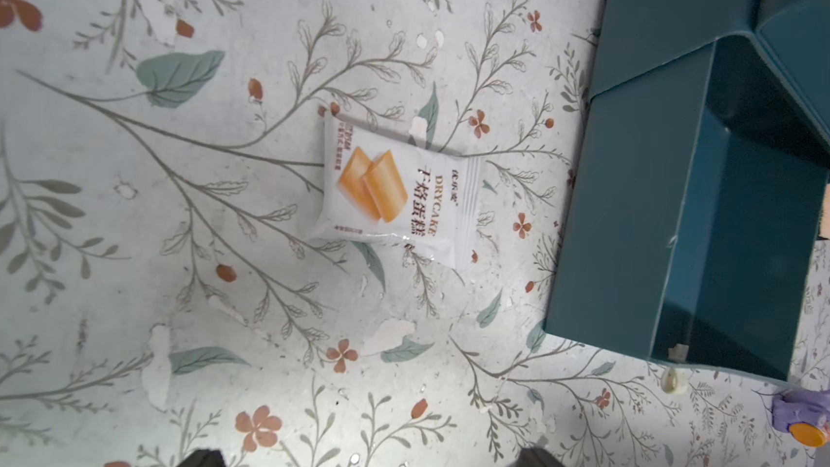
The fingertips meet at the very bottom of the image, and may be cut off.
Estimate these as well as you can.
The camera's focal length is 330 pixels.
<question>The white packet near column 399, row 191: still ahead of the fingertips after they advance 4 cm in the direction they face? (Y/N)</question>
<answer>Y</answer>
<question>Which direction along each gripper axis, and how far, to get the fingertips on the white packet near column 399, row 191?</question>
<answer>right: 0.9 cm, then up: 5.6 cm, then forward: 8.3 cm</answer>
